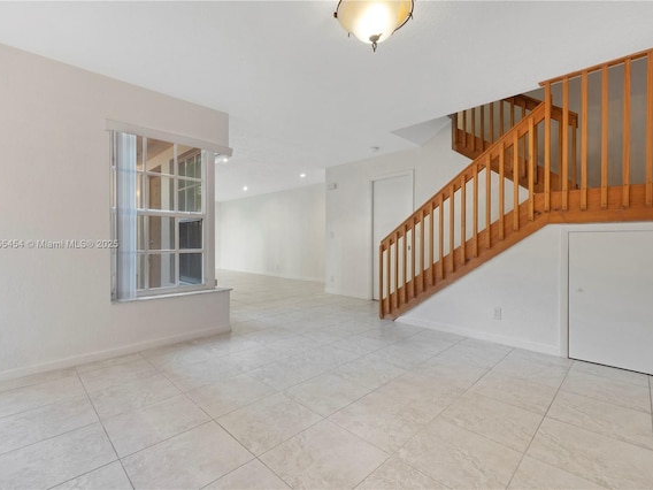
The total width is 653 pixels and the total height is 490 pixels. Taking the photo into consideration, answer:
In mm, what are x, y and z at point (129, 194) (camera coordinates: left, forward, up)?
(1926, 3099, 491)

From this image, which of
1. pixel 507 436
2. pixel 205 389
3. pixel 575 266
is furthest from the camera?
pixel 575 266

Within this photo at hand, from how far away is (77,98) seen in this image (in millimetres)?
2832

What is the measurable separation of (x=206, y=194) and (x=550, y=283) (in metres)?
3.88

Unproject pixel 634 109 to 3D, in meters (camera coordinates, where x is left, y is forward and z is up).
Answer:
(-3.81, 3.63, 1.67)

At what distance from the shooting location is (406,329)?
3.92 meters

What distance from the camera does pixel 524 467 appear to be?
153cm

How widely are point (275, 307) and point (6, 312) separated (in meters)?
3.22

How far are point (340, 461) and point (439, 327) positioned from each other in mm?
2650

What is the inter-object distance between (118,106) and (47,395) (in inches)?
99.3

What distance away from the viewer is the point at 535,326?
3123 millimetres

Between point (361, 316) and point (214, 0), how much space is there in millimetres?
3883

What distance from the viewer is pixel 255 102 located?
11.2 feet

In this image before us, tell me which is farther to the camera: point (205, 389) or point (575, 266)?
point (575, 266)

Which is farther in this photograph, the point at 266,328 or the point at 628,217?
the point at 266,328

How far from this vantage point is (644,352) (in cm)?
255

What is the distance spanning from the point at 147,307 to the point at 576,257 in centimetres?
431

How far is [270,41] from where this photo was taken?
7.76 ft

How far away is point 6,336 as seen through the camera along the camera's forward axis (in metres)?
2.56

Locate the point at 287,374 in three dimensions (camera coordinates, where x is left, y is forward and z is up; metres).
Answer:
(0.32, 2.65, -1.11)

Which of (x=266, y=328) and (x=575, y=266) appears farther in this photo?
(x=266, y=328)

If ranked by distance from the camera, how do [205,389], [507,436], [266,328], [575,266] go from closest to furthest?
[507,436]
[205,389]
[575,266]
[266,328]

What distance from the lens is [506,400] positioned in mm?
2169
